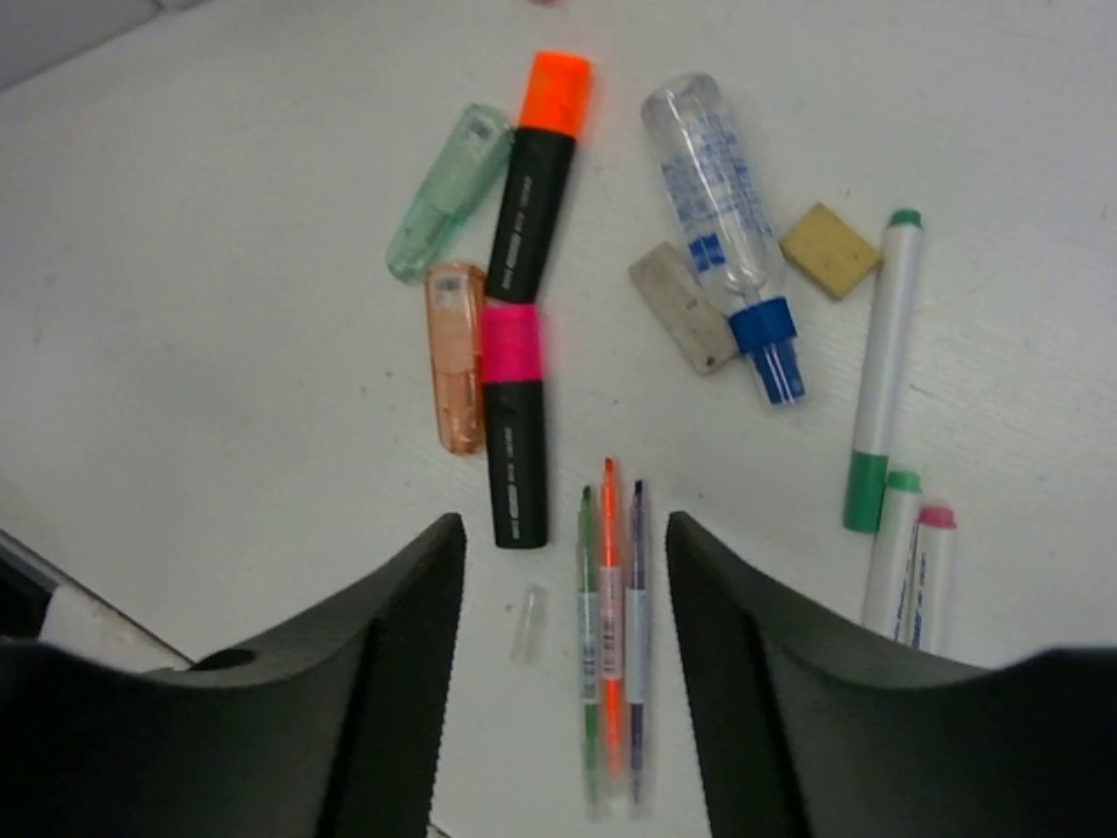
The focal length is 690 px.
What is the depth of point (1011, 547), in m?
0.253
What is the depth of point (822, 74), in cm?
26.9
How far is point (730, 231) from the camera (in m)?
0.253
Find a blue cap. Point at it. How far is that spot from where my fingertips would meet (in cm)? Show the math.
Where the fingertips would meet: at (565, 512), depth ≈ 14.9 cm
Blue cap: at (765, 332), depth ≈ 25.3 cm
Ahead = object depth - fingertip depth = 25.3 - 14.9 = 10.4 cm
Right of the fingertips ≈ 7.2 cm
Down from the fingertips ≈ -5.4 cm
Straight-line distance = sqrt(ahead^2 + right^2 + down^2) = sqrt(10.4^2 + 7.2^2 + (-5.4)^2) = 13.8 cm
